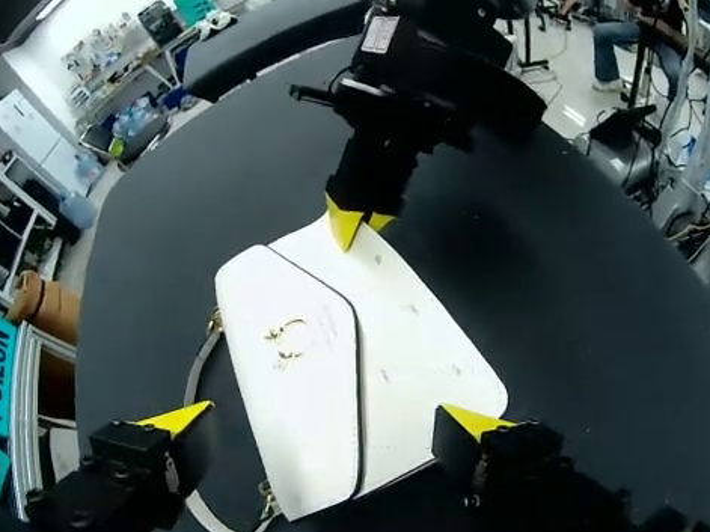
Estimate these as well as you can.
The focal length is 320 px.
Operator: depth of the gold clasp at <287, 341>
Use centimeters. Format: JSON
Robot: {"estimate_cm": 18.8}
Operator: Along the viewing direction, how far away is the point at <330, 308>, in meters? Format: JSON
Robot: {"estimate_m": 0.195}
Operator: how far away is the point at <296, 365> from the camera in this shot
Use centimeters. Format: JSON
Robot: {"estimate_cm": 17.6}
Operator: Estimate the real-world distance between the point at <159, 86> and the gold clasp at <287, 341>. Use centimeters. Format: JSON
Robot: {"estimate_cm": 508.7}
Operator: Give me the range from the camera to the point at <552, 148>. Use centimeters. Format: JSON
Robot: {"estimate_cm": 26.8}
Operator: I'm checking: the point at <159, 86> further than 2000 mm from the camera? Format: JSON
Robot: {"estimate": true}
